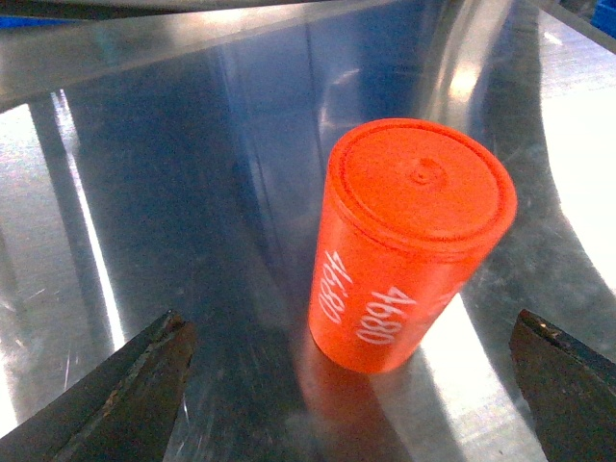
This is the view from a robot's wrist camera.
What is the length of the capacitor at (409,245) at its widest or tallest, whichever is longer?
~8.4 centimetres.

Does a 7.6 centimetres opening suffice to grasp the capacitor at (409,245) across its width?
Yes.

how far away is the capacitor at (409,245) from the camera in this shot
~8.7 centimetres.

